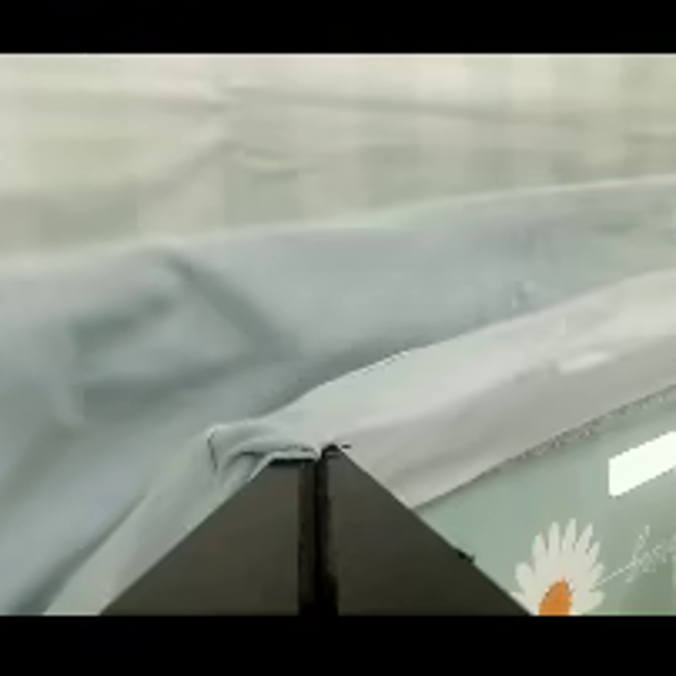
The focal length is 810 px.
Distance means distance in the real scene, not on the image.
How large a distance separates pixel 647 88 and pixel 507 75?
0.15 meters

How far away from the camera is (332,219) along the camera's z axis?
14.27 inches

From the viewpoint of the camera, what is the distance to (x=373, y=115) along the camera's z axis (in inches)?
14.77

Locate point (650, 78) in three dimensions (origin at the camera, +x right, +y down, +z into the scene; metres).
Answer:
(0.206, -0.171, 0.534)

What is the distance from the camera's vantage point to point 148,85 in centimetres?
30.1

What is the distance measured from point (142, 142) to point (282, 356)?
0.349ft

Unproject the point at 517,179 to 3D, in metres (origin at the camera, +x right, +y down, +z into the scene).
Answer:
(0.099, -0.088, 0.448)

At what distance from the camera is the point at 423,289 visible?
0.40 m

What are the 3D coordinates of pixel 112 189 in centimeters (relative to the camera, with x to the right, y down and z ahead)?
(-8.2, -5.4, 29.3)

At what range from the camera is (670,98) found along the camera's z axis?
55.3 cm

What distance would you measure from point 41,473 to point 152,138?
5.10 inches

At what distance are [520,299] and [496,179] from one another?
0.07 meters

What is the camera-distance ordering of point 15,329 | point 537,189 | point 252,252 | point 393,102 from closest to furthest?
point 15,329, point 252,252, point 393,102, point 537,189

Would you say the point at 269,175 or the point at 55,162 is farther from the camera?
the point at 269,175

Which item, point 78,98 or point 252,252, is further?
point 252,252

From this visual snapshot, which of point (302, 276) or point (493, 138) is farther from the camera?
point (493, 138)

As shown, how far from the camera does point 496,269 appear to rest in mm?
442

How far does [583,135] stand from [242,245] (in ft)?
0.85

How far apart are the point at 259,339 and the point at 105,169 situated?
3.69 inches

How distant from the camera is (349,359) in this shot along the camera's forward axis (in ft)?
1.23

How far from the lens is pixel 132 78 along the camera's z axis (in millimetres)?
296

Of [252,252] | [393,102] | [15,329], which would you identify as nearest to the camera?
[15,329]

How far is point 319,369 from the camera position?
1.190 feet
